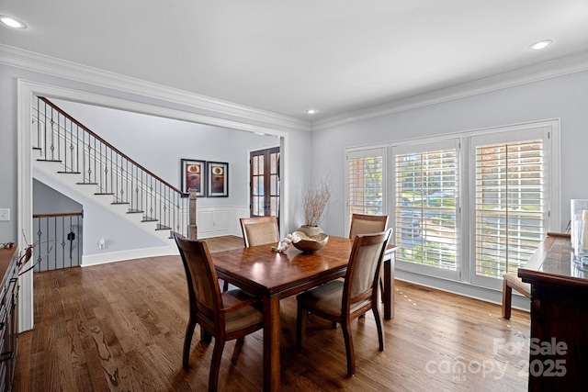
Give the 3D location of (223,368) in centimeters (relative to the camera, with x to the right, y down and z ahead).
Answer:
(-50, 123, 197)

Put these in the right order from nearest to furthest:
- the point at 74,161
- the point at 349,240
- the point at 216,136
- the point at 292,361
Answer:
the point at 292,361
the point at 349,240
the point at 74,161
the point at 216,136

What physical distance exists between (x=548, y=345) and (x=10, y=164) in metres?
3.77

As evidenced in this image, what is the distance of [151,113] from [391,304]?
3.35 metres

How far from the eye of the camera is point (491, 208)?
3.02 meters

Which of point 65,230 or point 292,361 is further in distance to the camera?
point 65,230

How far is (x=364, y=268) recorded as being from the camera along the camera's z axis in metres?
2.01

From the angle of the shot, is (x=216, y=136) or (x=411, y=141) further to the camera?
(x=216, y=136)

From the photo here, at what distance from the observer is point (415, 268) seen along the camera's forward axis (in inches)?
143

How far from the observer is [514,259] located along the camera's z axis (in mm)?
2873

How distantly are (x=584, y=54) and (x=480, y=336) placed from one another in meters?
2.67

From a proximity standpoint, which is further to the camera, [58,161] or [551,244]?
[58,161]

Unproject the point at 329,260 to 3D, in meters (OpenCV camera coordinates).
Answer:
(0.29, 0.52, 2.25)

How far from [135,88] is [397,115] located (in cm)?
327

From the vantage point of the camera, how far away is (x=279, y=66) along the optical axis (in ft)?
9.07

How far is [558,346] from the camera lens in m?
0.98

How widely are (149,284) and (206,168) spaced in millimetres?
4134

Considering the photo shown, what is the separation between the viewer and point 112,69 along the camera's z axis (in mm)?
2779

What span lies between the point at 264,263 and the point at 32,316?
2249mm

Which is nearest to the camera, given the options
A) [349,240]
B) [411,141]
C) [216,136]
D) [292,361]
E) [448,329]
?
[292,361]

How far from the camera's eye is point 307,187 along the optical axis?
4945 mm

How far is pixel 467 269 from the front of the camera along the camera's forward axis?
3.22 meters

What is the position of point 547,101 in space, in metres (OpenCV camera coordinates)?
(2.48, -0.93, 2.72)
